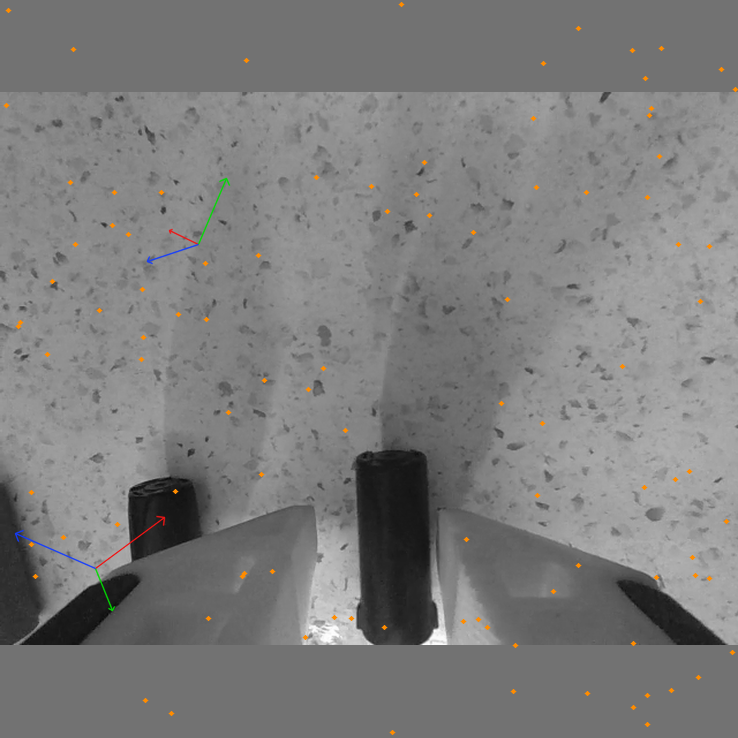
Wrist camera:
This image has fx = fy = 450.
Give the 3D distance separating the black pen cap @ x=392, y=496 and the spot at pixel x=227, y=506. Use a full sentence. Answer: The real-world distance between the black pen cap @ x=392, y=496 and the spot at pixel x=227, y=506 is approximately 4.3 cm.
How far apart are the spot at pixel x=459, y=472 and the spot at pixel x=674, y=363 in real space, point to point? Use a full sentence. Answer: The real-world distance between the spot at pixel x=459, y=472 and the spot at pixel x=674, y=363 is approximately 4.9 cm.
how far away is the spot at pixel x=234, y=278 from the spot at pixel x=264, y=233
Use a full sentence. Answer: Between the spot at pixel x=264, y=233 and the spot at pixel x=234, y=278, the distance is 1.2 cm.
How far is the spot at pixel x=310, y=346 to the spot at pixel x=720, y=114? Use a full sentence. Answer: The distance of the spot at pixel x=310, y=346 from the spot at pixel x=720, y=114 is about 9.3 cm.
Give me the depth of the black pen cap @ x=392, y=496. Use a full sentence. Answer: Looking through the camera, the black pen cap @ x=392, y=496 is about 9.0 cm away.
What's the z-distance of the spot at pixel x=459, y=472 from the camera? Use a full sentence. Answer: From the lens, the spot at pixel x=459, y=472 is about 9.8 cm away.
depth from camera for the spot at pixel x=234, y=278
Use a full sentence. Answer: The spot at pixel x=234, y=278 has a depth from the camera of 10.2 cm.
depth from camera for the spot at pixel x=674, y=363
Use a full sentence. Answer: The distance between the lens and the spot at pixel x=674, y=363 is 9.0 cm.
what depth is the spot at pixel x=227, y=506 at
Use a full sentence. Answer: From where the picture was taken, the spot at pixel x=227, y=506 is about 10.7 cm away.
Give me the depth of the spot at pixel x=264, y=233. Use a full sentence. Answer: Looking through the camera, the spot at pixel x=264, y=233 is about 10.0 cm away.
